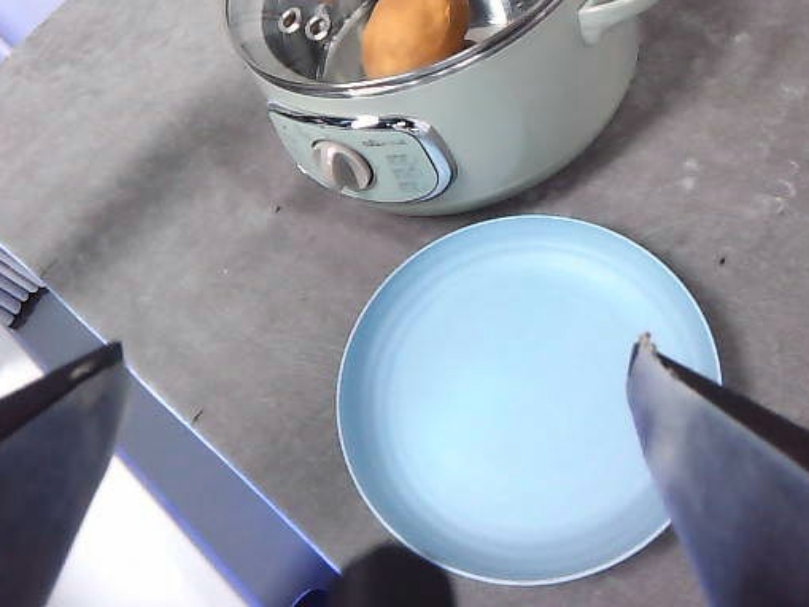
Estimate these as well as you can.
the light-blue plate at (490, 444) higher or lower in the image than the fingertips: lower
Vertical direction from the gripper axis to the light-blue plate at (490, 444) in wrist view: down
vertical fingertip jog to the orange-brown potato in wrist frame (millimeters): up 25
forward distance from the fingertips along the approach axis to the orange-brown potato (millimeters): 342
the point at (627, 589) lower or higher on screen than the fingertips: lower
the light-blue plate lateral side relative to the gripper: right
